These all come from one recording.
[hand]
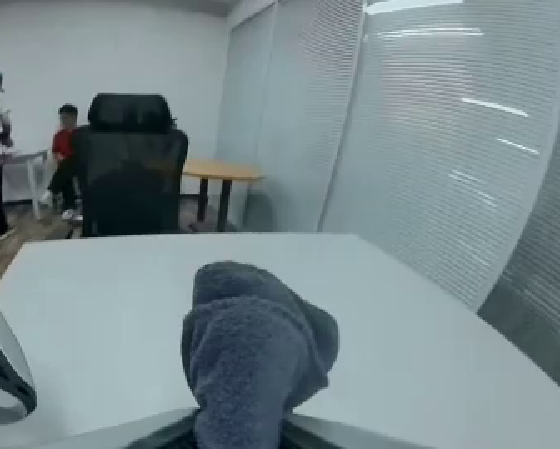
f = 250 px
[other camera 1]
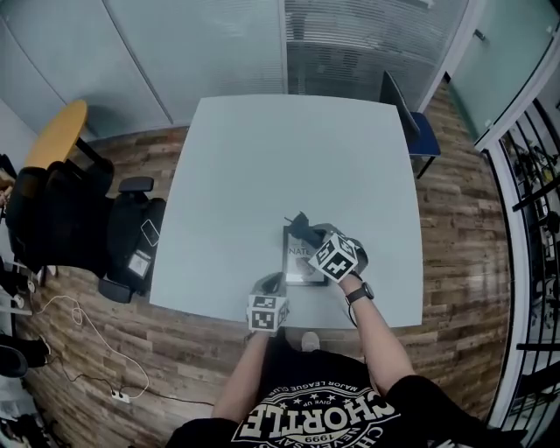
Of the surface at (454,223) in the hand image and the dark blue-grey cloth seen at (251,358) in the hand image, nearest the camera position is the dark blue-grey cloth seen at (251,358) in the hand image.
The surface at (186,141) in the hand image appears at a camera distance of 117 centimeters.
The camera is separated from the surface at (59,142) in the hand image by 233 centimeters.
